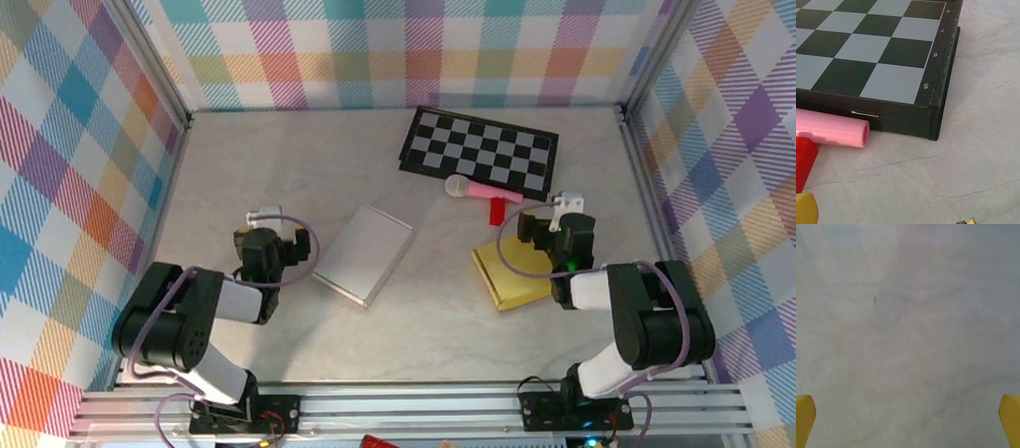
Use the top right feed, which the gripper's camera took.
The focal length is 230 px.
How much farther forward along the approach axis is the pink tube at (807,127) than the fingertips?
3.2 in
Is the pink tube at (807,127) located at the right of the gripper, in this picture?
no
